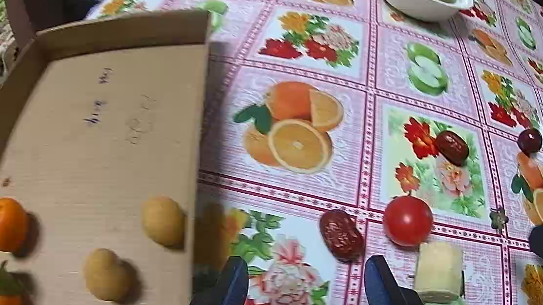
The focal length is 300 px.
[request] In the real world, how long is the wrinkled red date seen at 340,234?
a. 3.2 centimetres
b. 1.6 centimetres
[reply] a
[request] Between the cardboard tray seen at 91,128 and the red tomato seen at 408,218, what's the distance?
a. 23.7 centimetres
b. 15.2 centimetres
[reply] a
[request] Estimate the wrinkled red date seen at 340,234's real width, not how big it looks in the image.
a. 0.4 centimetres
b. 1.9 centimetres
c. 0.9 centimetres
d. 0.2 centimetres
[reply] b
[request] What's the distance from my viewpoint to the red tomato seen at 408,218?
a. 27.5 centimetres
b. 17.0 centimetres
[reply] b
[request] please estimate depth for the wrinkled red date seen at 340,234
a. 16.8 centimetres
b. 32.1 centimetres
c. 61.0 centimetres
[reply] a
